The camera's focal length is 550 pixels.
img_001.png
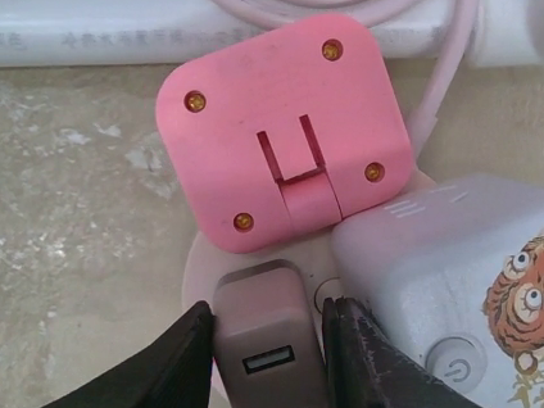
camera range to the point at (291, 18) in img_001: 17.6 cm
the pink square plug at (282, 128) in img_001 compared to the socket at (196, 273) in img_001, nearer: The pink square plug
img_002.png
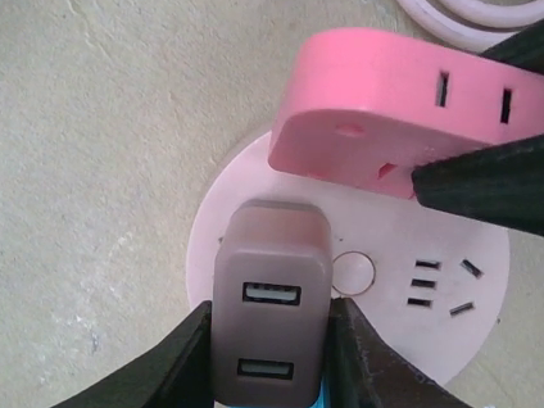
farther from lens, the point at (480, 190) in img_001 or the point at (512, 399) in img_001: The point at (480, 190) in img_001
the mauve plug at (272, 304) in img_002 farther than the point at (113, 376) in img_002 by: 2.4 cm
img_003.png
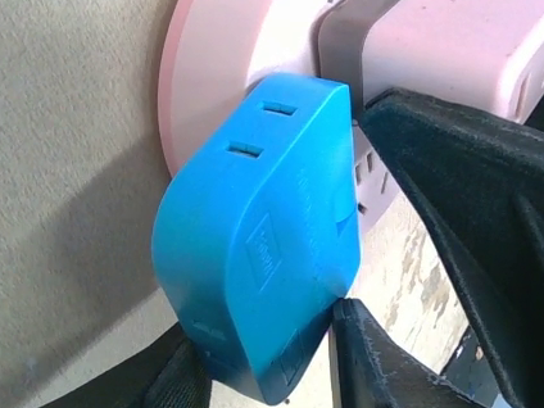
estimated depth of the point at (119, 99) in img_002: 18.1 cm
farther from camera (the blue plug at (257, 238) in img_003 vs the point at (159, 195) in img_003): The point at (159, 195) in img_003
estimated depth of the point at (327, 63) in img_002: 10.0 cm
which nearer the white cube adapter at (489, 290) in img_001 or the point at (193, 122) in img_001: The white cube adapter at (489, 290) in img_001
